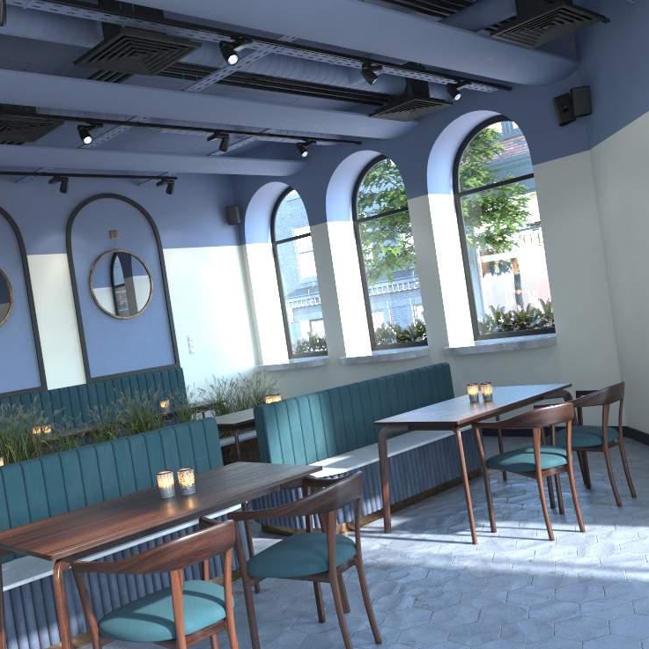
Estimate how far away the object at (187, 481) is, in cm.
373.4
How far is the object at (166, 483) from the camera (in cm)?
373.0
